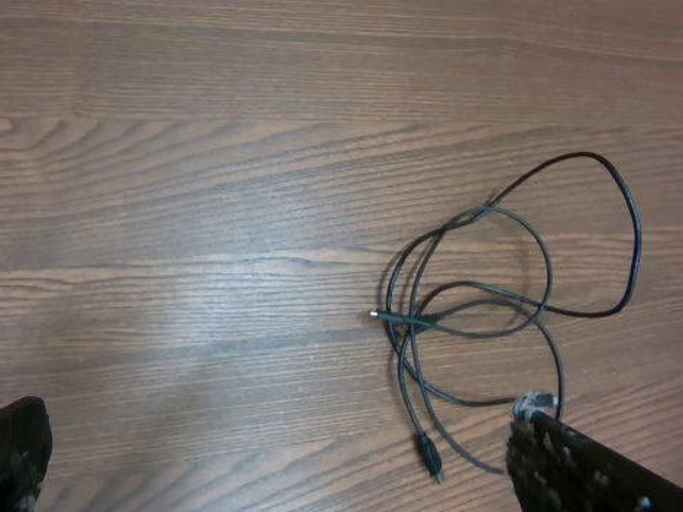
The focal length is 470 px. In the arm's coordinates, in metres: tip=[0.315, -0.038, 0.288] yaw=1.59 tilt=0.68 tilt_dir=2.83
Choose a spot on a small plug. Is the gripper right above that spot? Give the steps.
Small plug: pixel (427, 449)
Going straight down, the gripper lands at: (190, 365)
Gap right in the image ~ 0.206 m
Gap up in the image ~ -0.071 m
Image right, in the arm's axes = (cos(yaw), sin(yaw)) = (cos(1.59), sin(1.59)) = (-0.019, 1.000)
Image up, in the arm's axes = (-sin(yaw), cos(yaw)) = (-1.000, -0.019)
Move = gap right * image right + gap up * image up = 0.206 * (-0.019, 1.000) + (-0.071) * (-1.000, -0.019) = (0.067, 0.207) m
Goal = tip + move = (0.315, -0.038) + (0.067, 0.207) = (0.382, 0.169) m
Distance to move = sqrt(0.067**2 + 0.207**2) = 0.218 m
Lined up (within 0.02 m)? 0.218 >= 0.02, so no
